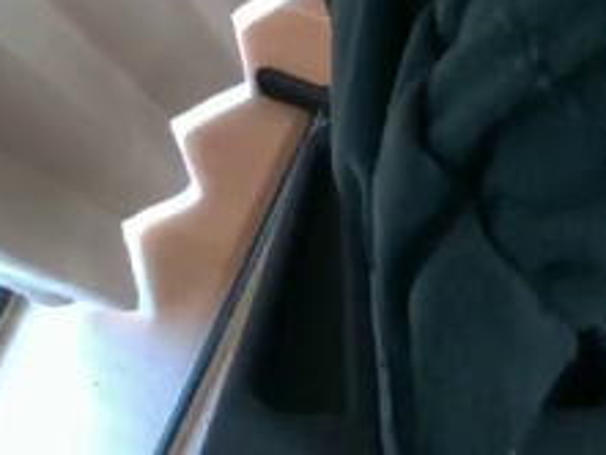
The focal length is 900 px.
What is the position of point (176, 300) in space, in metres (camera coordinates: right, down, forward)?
(-0.184, 0.105, 1.327)

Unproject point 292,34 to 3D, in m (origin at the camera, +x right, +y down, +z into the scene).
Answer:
(-0.016, -0.310, 1.411)

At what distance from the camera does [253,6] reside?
4.701 ft

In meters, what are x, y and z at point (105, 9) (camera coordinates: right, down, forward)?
(-0.236, -0.262, 1.062)

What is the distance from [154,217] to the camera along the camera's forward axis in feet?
4.489

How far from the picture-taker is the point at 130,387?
4.283 ft

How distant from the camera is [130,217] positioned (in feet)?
4.346

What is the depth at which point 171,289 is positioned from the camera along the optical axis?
133.2cm

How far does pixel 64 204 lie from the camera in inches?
44.76

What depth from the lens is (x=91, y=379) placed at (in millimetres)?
1320

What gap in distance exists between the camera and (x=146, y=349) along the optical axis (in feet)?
4.314

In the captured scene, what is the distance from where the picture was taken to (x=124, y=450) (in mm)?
1282
